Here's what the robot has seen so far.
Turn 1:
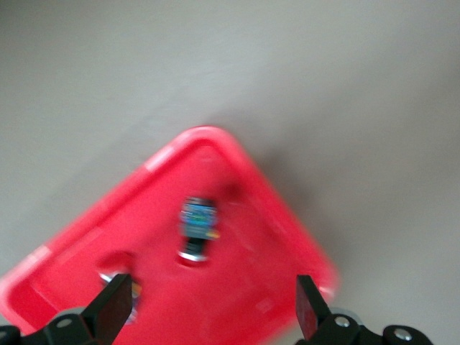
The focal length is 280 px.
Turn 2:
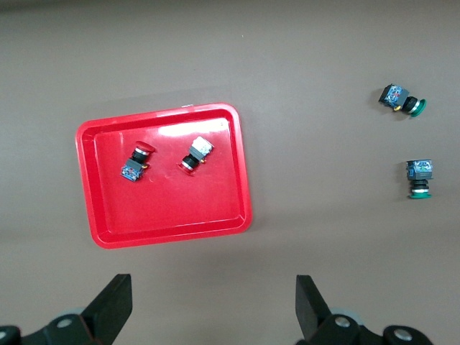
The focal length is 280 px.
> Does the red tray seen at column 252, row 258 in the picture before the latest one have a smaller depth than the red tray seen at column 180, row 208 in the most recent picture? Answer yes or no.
yes
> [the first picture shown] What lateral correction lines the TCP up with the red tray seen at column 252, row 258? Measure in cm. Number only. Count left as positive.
-3.6
